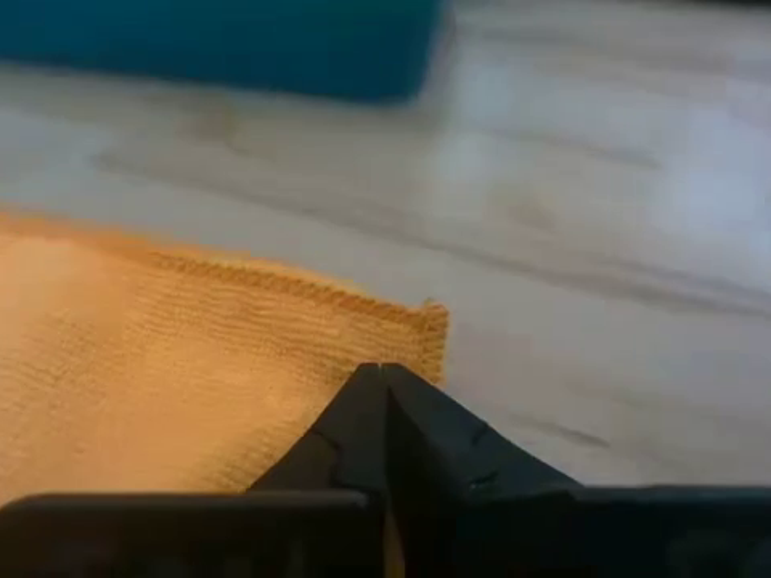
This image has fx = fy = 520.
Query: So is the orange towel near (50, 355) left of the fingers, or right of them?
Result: left
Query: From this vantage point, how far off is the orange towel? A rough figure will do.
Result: 0.12 metres
